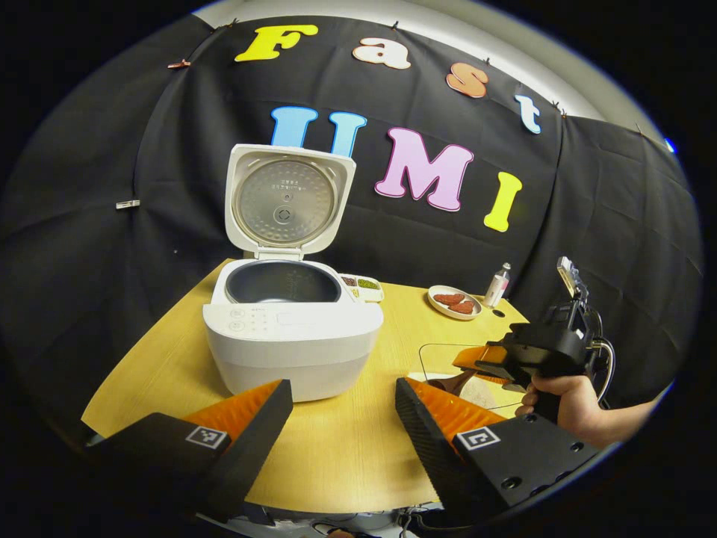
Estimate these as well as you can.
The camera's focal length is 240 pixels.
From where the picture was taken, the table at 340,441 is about 256mm away.
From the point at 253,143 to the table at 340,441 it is 942mm.
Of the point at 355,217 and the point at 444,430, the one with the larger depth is the point at 355,217.
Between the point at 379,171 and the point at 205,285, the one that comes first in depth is the point at 205,285.
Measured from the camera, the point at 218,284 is 349mm away.
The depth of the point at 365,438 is 268mm.
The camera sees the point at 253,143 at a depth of 668mm.
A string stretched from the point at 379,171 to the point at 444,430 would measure 843mm.
